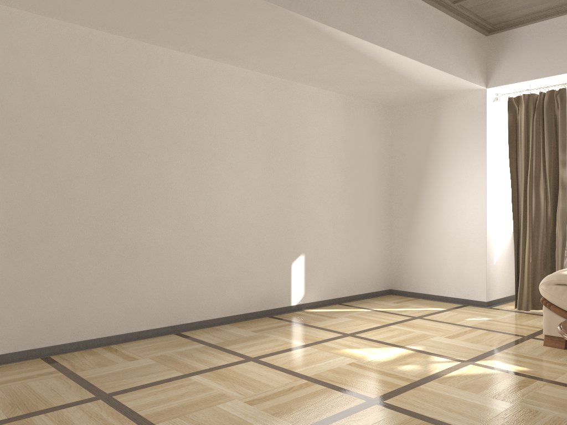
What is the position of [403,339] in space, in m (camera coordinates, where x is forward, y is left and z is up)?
(3.80, -0.93, -0.98)

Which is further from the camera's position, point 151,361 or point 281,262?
point 281,262

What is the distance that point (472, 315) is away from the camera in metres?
4.75

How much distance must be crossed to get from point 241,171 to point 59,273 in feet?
5.81

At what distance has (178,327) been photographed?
13.2 feet

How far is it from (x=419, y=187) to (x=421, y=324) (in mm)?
1944

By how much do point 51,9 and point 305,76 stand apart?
2.31m

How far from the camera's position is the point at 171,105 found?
13.1ft

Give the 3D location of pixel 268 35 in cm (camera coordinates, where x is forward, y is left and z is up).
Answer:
(367, 11, 132)

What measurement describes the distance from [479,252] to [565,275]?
167 cm

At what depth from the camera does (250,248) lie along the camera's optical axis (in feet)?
14.9

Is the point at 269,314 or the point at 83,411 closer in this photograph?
the point at 83,411

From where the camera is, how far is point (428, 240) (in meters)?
5.65

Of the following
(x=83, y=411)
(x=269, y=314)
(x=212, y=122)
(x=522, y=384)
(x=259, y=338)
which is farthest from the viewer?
(x=269, y=314)

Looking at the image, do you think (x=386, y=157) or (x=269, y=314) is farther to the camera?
(x=386, y=157)

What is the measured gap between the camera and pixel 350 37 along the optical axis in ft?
12.2

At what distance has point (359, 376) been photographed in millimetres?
2915

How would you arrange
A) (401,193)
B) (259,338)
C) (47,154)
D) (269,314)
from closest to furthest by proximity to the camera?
(47,154), (259,338), (269,314), (401,193)

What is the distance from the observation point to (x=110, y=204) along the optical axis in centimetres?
363

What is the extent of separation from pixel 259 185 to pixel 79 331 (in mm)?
1993

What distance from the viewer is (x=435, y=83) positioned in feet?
16.3

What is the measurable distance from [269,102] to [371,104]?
161 centimetres

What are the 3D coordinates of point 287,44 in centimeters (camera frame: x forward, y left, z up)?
(385, -3, 132)
